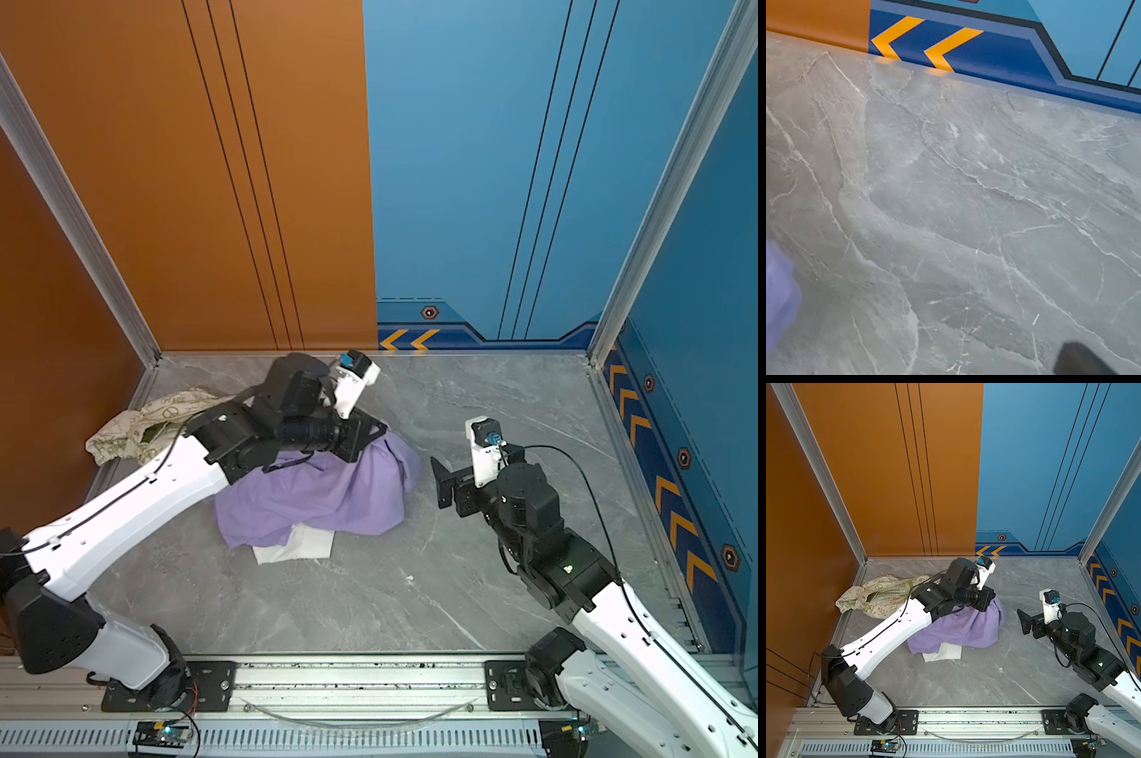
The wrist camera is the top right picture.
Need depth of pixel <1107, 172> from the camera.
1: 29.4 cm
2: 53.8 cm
2
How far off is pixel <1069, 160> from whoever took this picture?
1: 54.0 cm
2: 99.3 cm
1
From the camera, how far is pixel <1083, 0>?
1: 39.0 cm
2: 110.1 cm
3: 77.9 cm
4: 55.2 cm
4
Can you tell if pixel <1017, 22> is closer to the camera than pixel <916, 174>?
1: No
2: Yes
1
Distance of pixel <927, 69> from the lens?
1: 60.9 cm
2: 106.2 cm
1
